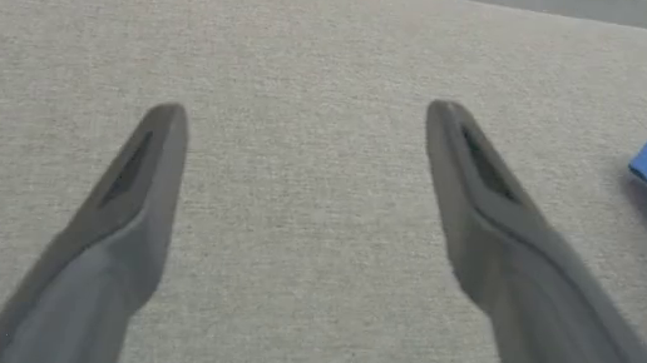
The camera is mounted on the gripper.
Question: Along the viewing direction, how far away is the point at column 645, row 71?
Answer: About 43.1 cm.

Question: Does the point at column 357, row 153 lie farther from the camera than the point at column 248, row 324?
Answer: Yes.

Question: In terms of depth, which comes first from the camera: the point at column 74, row 29 or the point at column 381, row 262?
Answer: The point at column 381, row 262.

Question: what is distance of the point at column 601, row 129 to the camera
Answer: About 35.6 cm.

Question: Let me know whether the point at column 232, row 165 is farther from the camera than 30 cm.
Answer: No.

